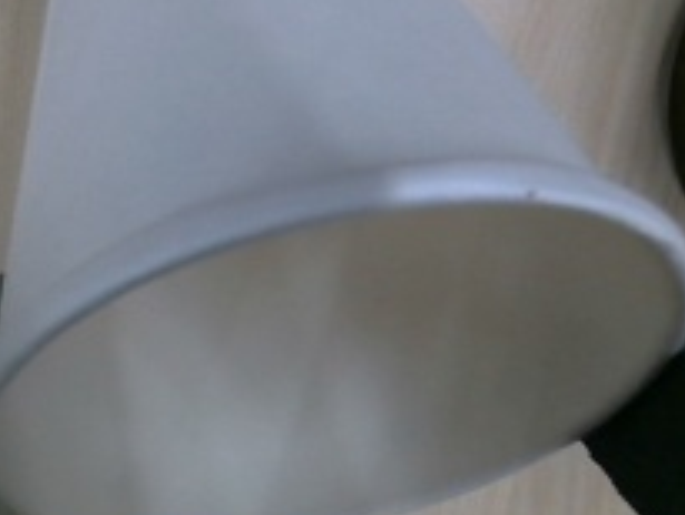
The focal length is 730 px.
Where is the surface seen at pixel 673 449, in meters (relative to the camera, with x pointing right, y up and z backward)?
(0.035, -0.021, -0.084)

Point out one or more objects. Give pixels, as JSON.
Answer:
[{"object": "cup", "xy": [275, 165]}]

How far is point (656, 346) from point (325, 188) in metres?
0.049

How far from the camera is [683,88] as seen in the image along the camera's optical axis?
0.202 meters

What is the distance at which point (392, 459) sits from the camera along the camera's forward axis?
9.7 cm

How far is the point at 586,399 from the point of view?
0.089 meters

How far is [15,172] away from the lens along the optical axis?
171mm

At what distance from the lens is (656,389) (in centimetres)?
8.6

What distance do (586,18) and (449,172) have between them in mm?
166

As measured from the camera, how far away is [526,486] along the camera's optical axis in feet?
0.754

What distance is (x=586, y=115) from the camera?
8.02 inches

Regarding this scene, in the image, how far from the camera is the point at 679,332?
7.8cm

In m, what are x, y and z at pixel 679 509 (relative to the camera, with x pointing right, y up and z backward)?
(0.036, -0.027, -0.083)
